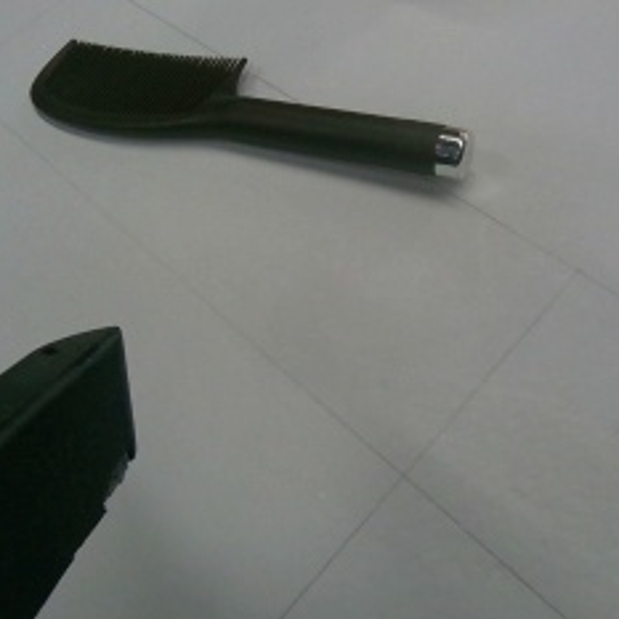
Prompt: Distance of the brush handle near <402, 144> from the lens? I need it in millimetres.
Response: Roughly 211 mm.

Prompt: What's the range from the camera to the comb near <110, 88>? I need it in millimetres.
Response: Roughly 265 mm from the viewpoint.

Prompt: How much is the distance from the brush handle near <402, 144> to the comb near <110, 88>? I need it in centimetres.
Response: Roughly 14.8 cm in a straight line.

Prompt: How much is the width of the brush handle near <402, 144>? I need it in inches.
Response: About 0.7 in.

